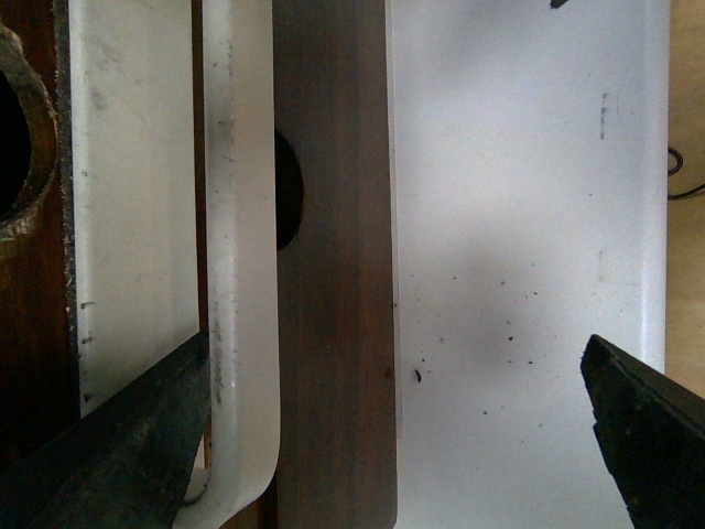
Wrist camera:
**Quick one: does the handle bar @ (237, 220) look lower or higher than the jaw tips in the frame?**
higher

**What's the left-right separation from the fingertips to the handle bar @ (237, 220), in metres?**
0.029 metres left

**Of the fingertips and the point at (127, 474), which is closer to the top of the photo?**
the fingertips

